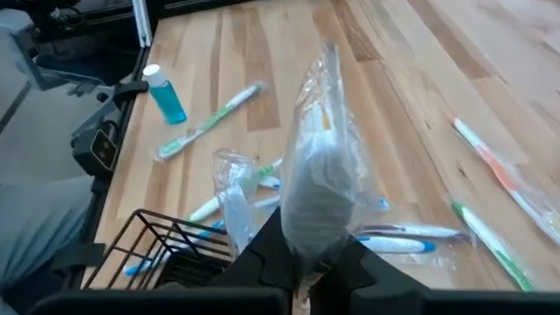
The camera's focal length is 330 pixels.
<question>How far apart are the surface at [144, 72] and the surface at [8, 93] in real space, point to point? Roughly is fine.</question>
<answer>Roughly 263 cm</answer>
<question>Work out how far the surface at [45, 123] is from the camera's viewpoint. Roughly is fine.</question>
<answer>Roughly 202 cm</answer>
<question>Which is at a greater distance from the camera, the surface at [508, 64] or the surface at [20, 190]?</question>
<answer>The surface at [20, 190]</answer>
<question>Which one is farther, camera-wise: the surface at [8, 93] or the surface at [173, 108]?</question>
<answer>The surface at [8, 93]</answer>
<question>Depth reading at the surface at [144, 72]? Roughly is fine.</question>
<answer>Roughly 43 cm</answer>
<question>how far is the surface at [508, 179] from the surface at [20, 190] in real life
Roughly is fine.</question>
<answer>Roughly 90 cm</answer>
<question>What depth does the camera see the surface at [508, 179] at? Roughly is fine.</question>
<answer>Roughly 36 cm</answer>
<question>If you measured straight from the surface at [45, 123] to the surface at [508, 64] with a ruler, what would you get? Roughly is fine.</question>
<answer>Roughly 236 cm</answer>
